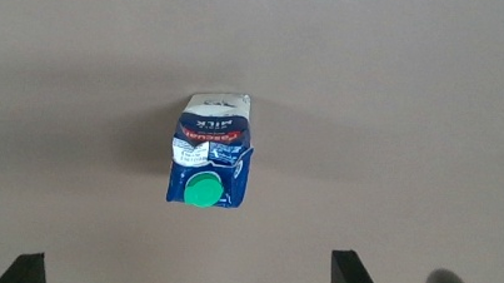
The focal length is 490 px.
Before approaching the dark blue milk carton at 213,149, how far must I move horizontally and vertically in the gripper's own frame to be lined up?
0.007 m to the right; 0.029 m down
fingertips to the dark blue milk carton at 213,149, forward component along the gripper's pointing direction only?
0.261 m
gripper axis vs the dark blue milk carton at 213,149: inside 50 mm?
yes
